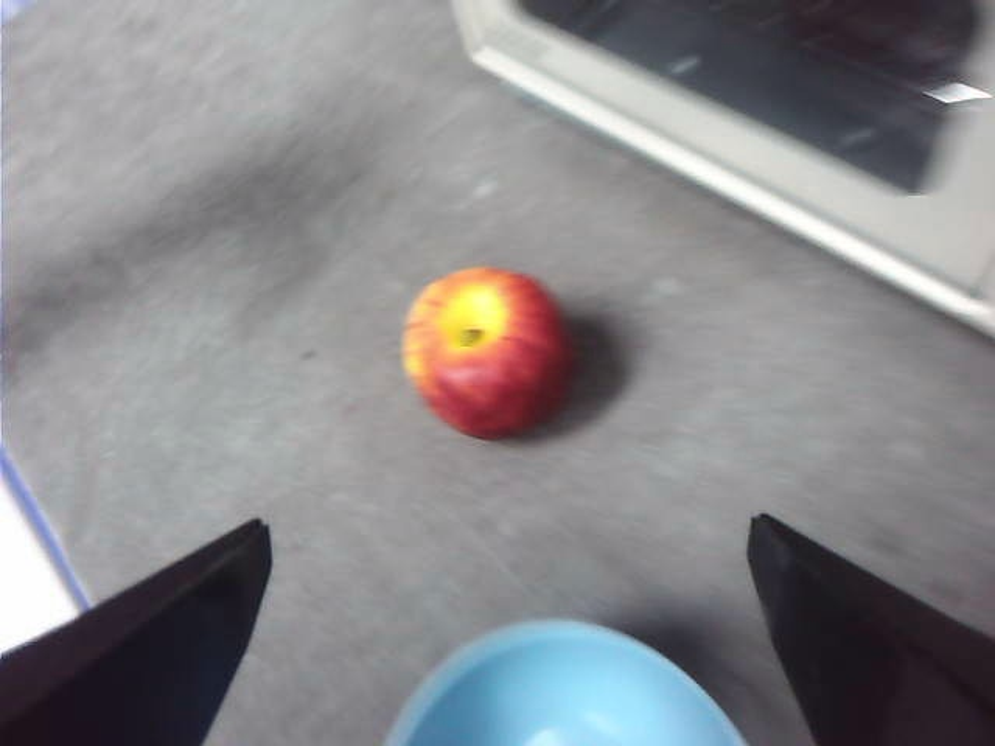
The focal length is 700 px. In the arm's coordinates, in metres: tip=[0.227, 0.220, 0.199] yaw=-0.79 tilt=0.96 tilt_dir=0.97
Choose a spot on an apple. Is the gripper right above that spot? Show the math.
Apple: pixel (485, 353)
Going straight down, the gripper lands at: (611, 674)
Error right in the picture ≈ -0.037 m
Error up in the picture ≈ 0.113 m
Picture right, in the arm's axes = (cos(yaw), sin(yaw)) = (cos(-0.79), sin(-0.79)) = (0.704, -0.710)
Picture up, in the arm's axes = (-sin(yaw), cos(yaw)) = (0.710, 0.704)
Move = error right × picture right + error up × picture up = -0.037 × (0.704, -0.710) + 0.113 × (0.710, 0.704) = (0.054, 0.106) m
Target = tip + move = (0.227, 0.220) + (0.054, 0.106) = (0.281, 0.326) m
Distance to move = √(0.054² + 0.106²) = 0.119 m
Lined up (within 0.02 m)? 0.119 ≥ 0.02, so no
